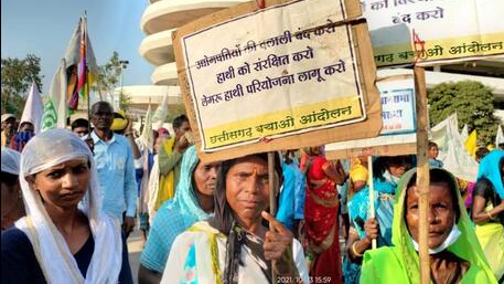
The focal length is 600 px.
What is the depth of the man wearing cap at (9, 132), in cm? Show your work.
Opposite edges: (9, 113), (9, 147)
Actual size ≈ 35.0 cm
Size in pixels = 147 − 113 = 34 px
Depth = focal length × actual size / size in pixels = 600 × 35.0 / 34 = 617.6 cm
